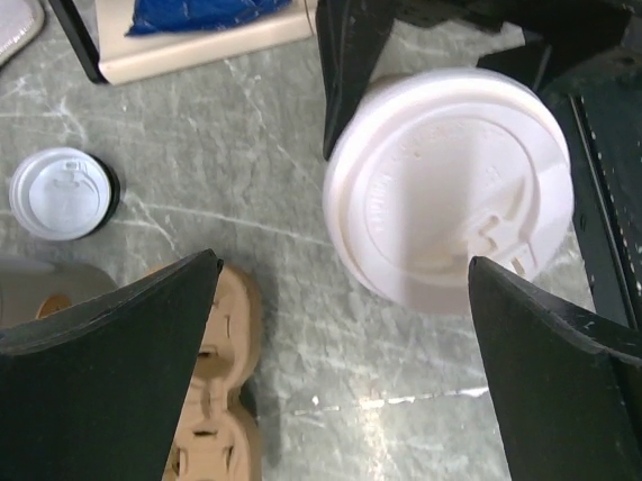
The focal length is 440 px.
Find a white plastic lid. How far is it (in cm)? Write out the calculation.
Pixel: (448, 171)
Opposite edges: (324, 191), (571, 191)
Size in the image = 571 − 324 = 247 px
Actual size ≈ 8.5 cm
Distance = focal length × actual size / size in the image = 440 × 8.5 / 247 = 15.1 cm
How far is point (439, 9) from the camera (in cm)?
19.5
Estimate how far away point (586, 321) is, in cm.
9.0
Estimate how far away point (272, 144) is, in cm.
45.1
